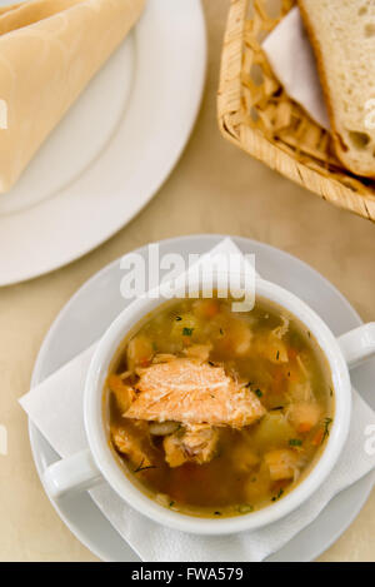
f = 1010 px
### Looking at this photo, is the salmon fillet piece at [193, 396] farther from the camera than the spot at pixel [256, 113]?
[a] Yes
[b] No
b

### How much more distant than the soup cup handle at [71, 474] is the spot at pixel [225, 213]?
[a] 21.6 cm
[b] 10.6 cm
b

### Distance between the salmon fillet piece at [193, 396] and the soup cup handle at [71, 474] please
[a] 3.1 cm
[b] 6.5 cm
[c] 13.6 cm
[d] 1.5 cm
b

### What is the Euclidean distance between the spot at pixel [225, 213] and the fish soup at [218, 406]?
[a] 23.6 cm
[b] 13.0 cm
b

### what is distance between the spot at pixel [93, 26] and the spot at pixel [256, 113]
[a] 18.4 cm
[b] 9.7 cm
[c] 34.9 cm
b

